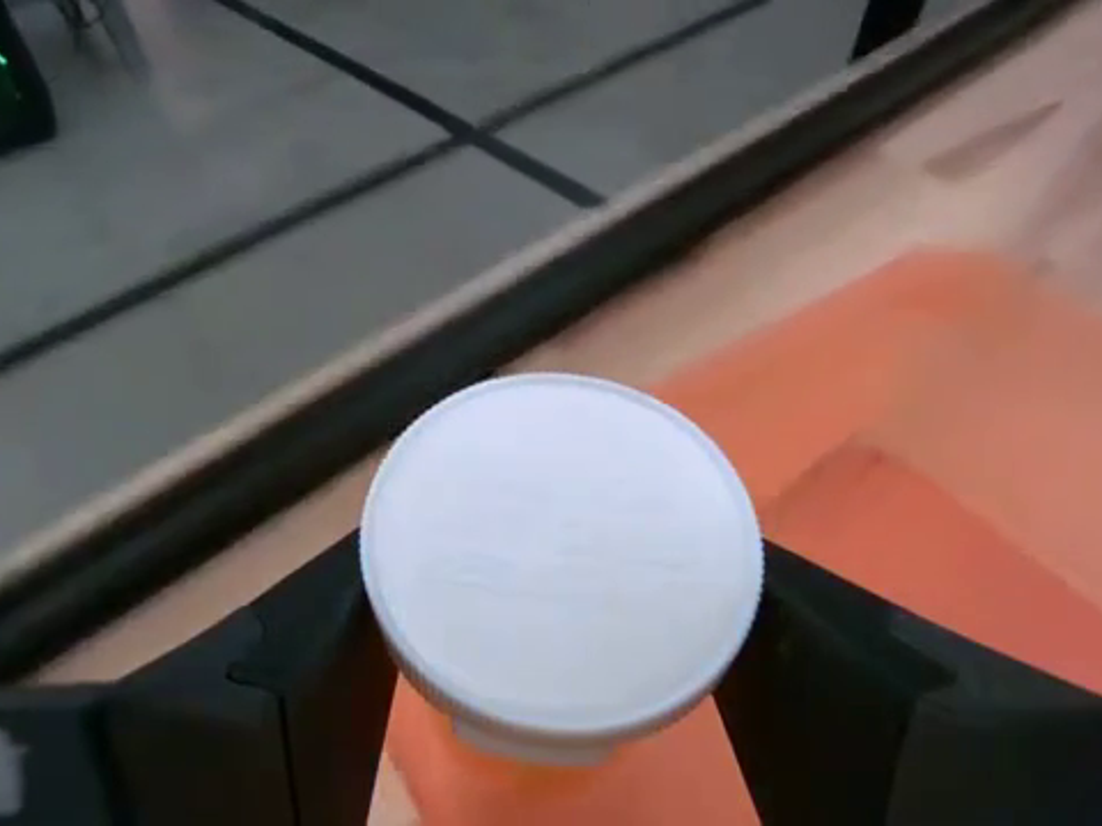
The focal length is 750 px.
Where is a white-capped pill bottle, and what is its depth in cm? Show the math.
Position in the image: (563, 563)
Opposite edges: (469, 385), (653, 729)
Span in pixels = √((653 - 469)² + (729 - 385)²) = 390 px
Real span ≈ 4.5 cm
Depth = focal length × real span / span in pixels = 750 × 4.5 / 390 = 8.7 cm
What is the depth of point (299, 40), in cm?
272.5
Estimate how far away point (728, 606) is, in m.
0.08
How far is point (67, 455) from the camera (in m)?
1.47
